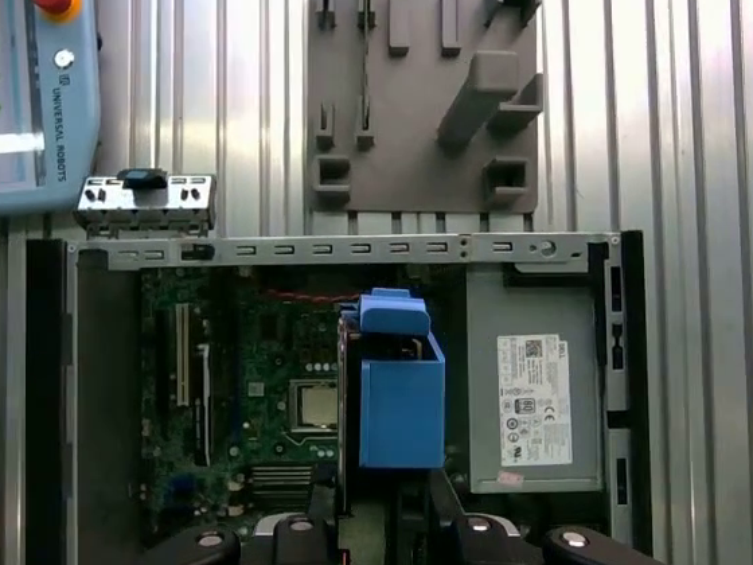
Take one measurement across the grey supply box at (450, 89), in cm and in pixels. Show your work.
Physical size: about 20.2 cm
Endpoints: (308, 89), (542, 89)
Apparent size = 542 - 308 = 234 px
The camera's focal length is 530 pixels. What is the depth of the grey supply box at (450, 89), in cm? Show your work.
Depth = focal length * physical size / apparent size = 530 * 20.2 / 234 = 45.8 cm
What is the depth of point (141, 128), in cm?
48.5
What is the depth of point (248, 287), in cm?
46.0
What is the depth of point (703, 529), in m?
0.473
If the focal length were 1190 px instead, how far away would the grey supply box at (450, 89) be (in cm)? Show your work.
Depth = focal length * physical size / apparent size = 1190 * 20.2 / 234 = 102.7 cm
